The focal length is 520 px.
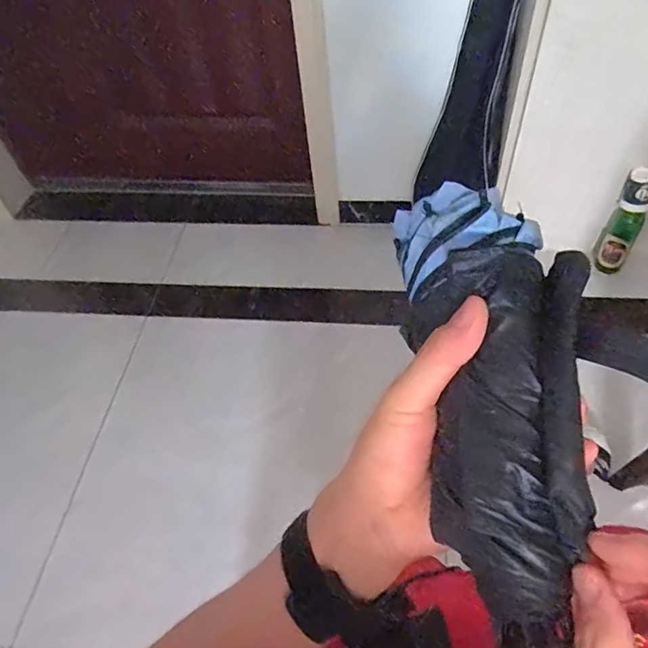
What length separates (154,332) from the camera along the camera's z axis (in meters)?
1.361

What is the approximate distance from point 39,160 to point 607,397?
1.686 metres

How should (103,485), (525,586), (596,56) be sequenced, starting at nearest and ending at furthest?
(525,586) < (596,56) < (103,485)

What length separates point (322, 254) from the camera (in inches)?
70.82

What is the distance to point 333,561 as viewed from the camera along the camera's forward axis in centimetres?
26.4

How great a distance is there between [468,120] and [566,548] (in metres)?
1.186

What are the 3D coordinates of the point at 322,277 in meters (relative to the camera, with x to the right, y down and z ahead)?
(-0.003, -0.163, 1.855)

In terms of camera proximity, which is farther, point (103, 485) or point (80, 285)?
point (80, 285)

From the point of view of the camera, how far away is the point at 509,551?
20.7cm

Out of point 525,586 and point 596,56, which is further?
point 596,56

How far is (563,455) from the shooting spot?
0.662 feet

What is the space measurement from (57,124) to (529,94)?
1.249 meters

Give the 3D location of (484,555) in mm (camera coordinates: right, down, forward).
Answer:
(68, 98, 212)

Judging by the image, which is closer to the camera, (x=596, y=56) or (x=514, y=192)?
(x=596, y=56)

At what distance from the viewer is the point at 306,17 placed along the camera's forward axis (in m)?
1.149

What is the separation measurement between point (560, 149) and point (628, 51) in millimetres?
220

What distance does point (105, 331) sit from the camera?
1.381 metres

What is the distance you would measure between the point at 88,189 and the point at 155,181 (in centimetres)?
29.6

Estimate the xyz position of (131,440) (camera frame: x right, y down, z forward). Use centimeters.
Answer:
(-44.2, 27.1, 121.0)

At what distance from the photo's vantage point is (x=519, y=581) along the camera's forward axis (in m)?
0.204

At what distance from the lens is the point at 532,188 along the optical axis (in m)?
1.246

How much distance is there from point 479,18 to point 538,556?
1.173m

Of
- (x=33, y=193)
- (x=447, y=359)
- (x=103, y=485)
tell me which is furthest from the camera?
(x=33, y=193)
